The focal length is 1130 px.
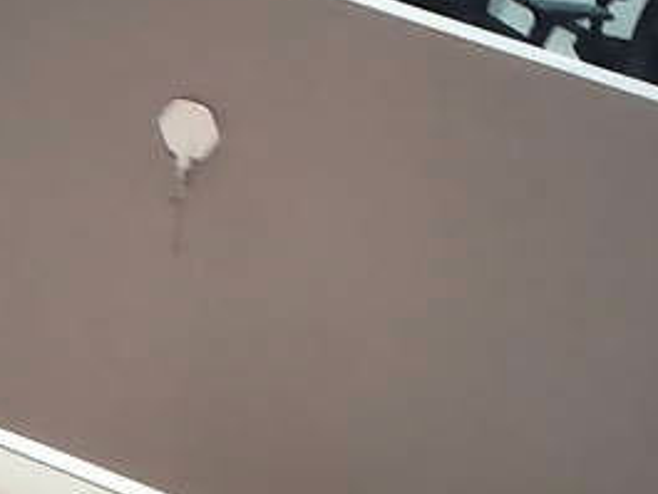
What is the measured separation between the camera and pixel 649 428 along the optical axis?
565mm

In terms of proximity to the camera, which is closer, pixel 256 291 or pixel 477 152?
pixel 477 152

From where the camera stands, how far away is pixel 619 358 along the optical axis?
55.4cm

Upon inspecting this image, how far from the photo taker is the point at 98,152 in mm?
594

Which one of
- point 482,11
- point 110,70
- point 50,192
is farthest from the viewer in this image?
point 482,11

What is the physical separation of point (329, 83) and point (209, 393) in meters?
0.199

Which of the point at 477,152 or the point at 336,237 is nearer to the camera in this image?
the point at 477,152

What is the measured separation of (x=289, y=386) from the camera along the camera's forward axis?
2.031 ft

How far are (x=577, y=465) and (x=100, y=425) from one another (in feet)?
0.901

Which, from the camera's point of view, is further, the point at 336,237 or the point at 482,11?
the point at 482,11

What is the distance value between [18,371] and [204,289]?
0.458 feet

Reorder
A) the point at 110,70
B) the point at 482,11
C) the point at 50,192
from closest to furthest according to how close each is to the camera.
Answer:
the point at 110,70 → the point at 50,192 → the point at 482,11

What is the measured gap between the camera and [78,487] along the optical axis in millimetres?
697

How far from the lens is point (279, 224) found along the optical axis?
0.579 meters

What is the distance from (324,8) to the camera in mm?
525

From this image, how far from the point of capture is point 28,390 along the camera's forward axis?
0.675 m

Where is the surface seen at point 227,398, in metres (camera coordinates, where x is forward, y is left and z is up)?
(0.634, 0.056, -0.084)

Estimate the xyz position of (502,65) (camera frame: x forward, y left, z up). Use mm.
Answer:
(511, -80, 83)

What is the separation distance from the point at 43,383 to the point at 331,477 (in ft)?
0.584

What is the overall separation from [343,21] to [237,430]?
247 millimetres

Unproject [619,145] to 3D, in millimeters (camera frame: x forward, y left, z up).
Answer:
(509, -132, 46)

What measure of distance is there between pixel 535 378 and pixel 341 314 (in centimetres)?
10.4

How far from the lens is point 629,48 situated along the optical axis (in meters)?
3.122
